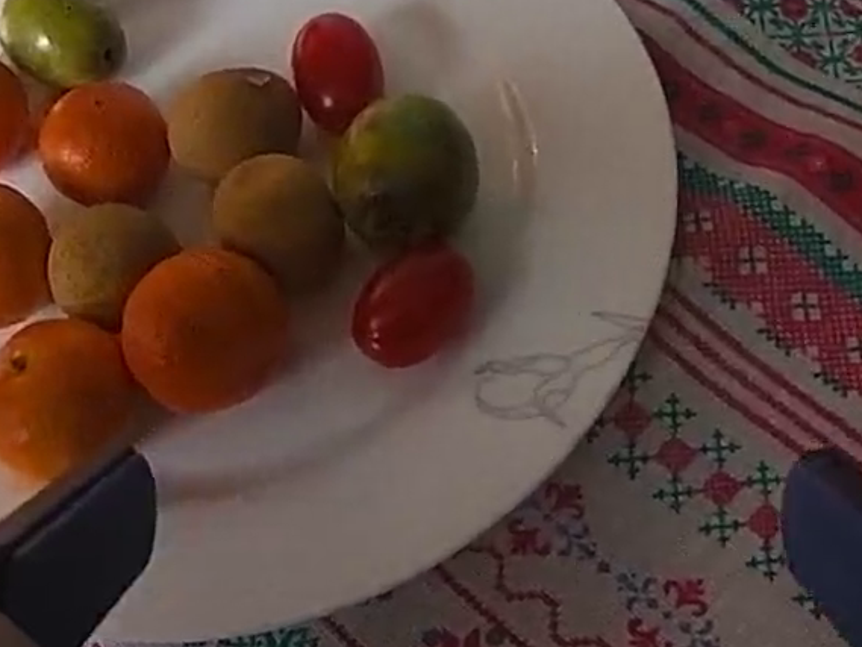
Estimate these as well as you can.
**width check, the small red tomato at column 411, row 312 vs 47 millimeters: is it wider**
no

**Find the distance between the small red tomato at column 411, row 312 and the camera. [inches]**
8.4 inches

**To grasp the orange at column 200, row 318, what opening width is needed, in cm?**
3.1 centimeters

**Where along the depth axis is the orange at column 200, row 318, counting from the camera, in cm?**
20.2 centimeters

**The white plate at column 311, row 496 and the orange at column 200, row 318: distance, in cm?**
3.9 centimeters

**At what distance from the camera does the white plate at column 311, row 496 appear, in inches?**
8.0 inches

